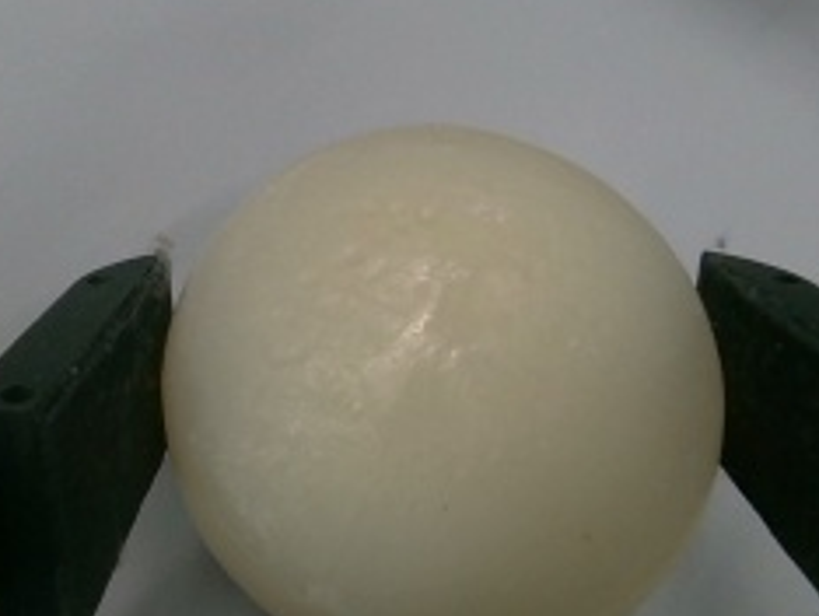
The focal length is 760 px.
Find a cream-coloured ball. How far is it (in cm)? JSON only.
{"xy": [442, 397], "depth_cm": 7.0}
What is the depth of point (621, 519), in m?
0.070
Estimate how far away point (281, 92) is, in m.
0.145
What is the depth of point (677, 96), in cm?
14.9
